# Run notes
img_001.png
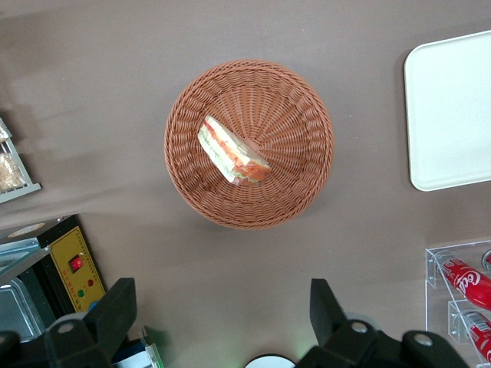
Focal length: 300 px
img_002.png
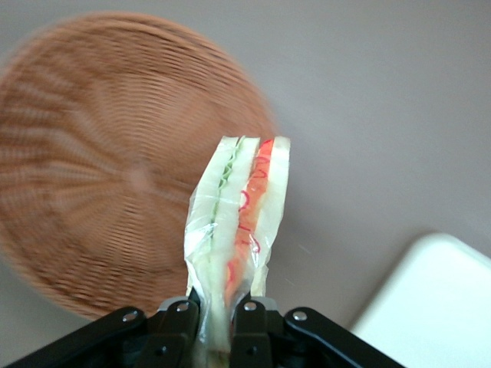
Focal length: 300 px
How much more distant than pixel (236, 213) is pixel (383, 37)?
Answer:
Pixel (383, 37) sits 6.0 inches further back.
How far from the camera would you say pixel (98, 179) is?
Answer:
I'd estimate 12.6 inches.
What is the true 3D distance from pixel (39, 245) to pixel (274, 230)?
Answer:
It's about 11.2 inches.
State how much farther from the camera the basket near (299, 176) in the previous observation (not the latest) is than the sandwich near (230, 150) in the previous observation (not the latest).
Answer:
Approximately 3.7 inches.
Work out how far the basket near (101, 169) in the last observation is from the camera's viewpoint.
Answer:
Around 12.5 inches.
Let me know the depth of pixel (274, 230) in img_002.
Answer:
5.7 inches from the camera.
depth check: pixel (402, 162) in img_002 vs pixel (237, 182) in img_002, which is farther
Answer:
pixel (402, 162) in img_002
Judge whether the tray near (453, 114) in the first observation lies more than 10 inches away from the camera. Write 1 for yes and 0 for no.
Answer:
1
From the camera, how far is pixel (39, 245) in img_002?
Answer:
Looks like 12.1 inches.
